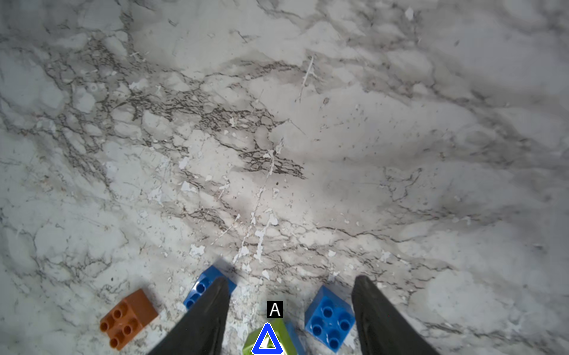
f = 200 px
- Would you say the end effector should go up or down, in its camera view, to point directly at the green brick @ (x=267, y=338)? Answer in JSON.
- {"estimate": "down"}
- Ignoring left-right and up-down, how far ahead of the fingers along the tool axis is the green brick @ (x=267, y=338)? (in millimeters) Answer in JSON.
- {"estimate_mm": 22}
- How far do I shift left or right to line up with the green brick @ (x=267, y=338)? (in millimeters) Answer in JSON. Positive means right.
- {"right_mm": -15}
